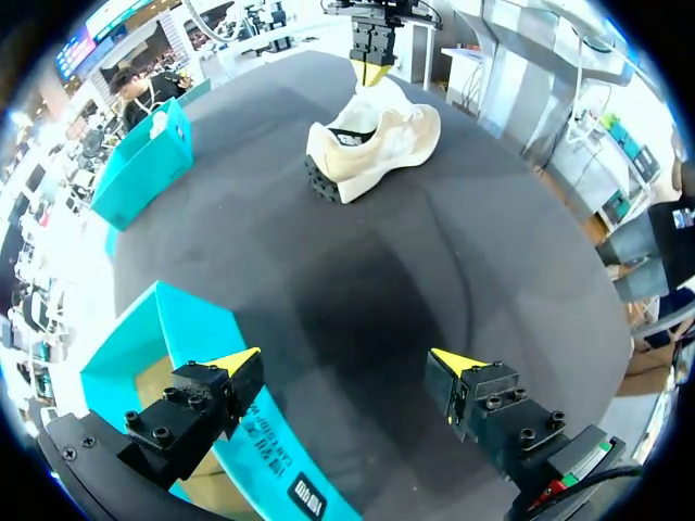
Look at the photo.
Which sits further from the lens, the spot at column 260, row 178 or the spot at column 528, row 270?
Looks like the spot at column 260, row 178.
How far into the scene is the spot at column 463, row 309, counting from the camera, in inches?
Somewhere near 10.6 inches.
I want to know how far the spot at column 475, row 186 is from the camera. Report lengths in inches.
It's roughly 13.4 inches from the lens.
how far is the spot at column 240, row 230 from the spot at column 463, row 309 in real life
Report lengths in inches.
roughly 14.0 inches
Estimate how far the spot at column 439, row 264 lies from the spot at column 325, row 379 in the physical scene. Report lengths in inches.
Roughly 8.3 inches.
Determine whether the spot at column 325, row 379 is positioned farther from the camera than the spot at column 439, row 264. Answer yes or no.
no
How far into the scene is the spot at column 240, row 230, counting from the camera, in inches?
13.7 inches, roughly.
